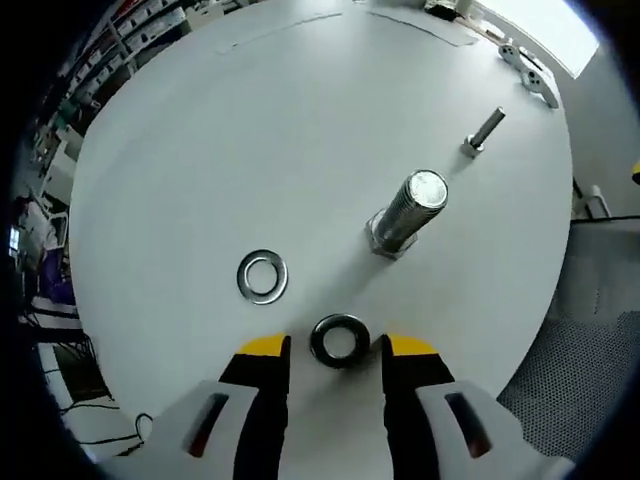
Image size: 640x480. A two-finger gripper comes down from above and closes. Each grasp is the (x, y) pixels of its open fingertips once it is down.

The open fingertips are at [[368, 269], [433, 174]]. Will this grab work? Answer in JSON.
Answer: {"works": true}

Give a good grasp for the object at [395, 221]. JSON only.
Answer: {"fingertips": [[362, 194], [443, 240]]}

